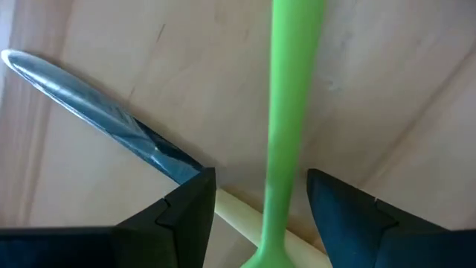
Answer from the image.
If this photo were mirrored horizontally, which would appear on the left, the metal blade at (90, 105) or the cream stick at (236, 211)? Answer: the cream stick
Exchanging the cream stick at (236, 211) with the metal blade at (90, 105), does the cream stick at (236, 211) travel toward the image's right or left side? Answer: left
